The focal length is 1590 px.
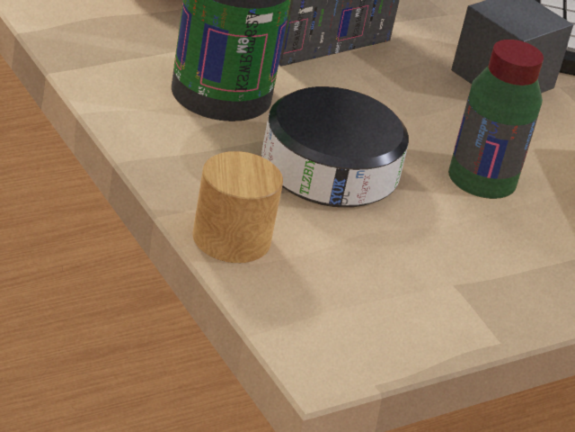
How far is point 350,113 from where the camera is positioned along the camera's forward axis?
953 millimetres

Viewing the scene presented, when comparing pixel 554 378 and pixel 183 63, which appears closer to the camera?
pixel 554 378

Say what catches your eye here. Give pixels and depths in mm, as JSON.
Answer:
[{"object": "can", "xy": [335, 146], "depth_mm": 922}, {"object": "cube", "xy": [511, 25], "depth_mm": 1043}]

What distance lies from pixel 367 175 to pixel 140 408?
881mm

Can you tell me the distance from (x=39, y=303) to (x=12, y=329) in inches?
2.24

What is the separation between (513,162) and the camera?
955 millimetres

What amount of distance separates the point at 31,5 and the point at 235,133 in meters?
0.186

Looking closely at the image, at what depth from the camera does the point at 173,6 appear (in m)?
1.095

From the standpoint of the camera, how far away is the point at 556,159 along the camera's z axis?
101.6cm

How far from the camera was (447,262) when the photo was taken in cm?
90.9

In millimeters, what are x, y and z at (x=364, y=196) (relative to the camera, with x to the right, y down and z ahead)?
(45, -11, 929)

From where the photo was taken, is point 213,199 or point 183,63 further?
point 183,63

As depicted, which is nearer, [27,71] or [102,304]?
[27,71]

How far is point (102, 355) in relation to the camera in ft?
5.910

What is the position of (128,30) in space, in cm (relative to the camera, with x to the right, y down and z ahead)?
(-10.6, -12.4, 105.9)

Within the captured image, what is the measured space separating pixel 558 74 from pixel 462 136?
0.503 ft

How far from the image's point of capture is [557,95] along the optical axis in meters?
1.082

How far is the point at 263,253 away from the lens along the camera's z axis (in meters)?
0.882
